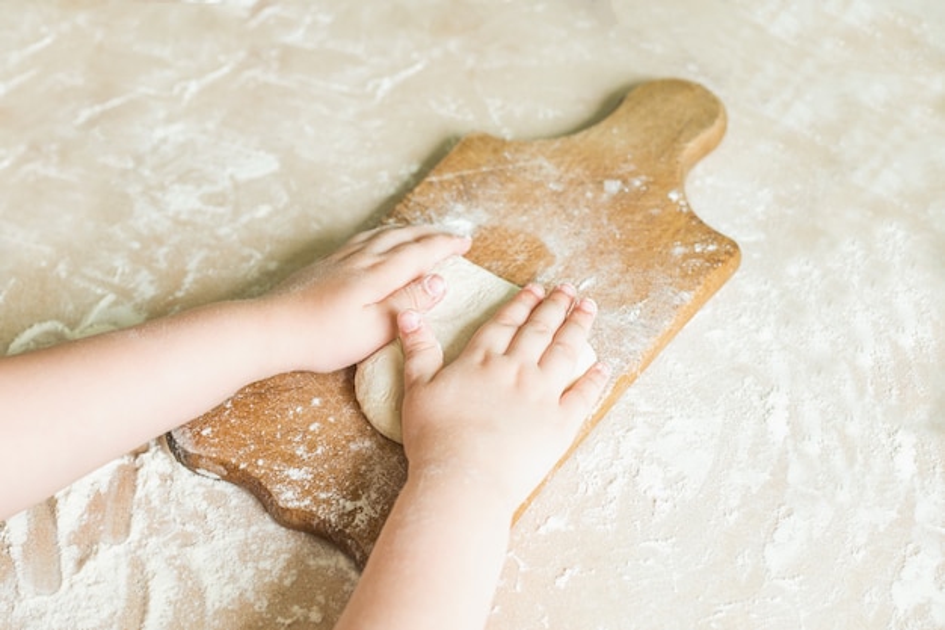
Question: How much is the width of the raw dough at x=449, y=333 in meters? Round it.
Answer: 0.07 meters.

